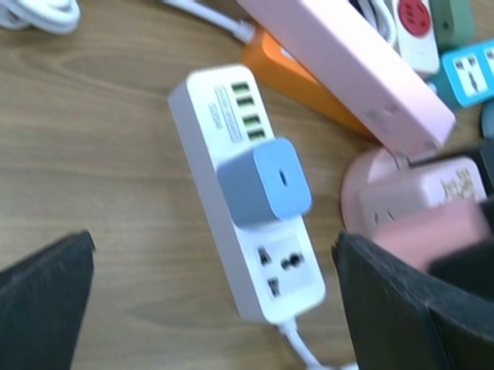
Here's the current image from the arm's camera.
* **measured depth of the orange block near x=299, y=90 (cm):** 34.6
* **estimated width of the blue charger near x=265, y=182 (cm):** 4.9
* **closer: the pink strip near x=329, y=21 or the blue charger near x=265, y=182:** blue charger
